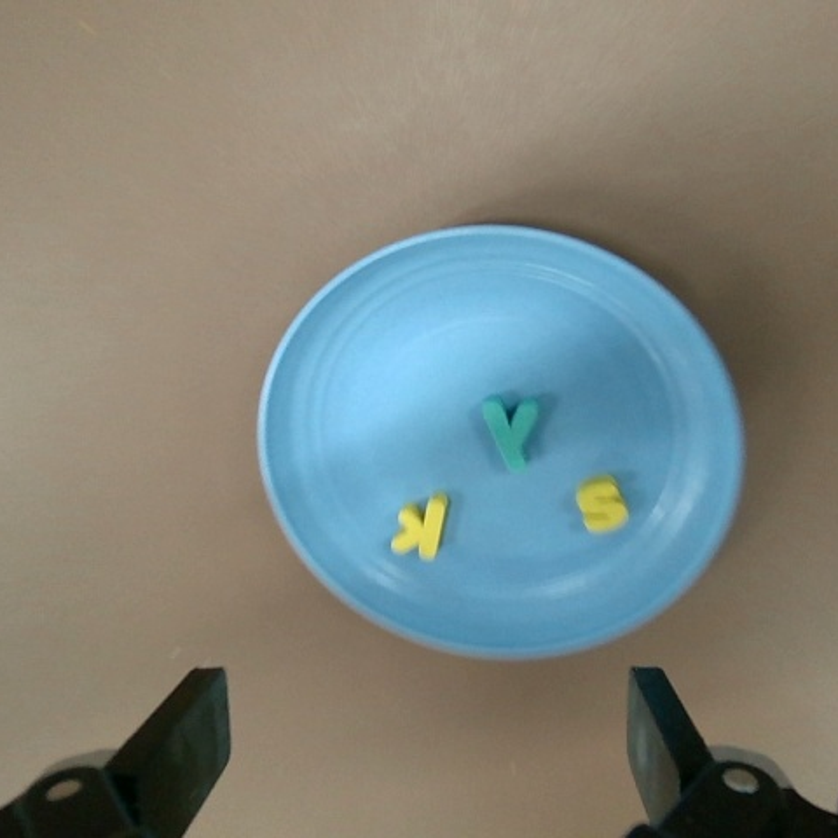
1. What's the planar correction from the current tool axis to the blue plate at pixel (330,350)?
49 mm to the left, 83 mm up
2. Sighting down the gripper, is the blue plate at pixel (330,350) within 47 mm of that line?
No
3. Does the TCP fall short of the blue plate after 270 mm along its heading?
No
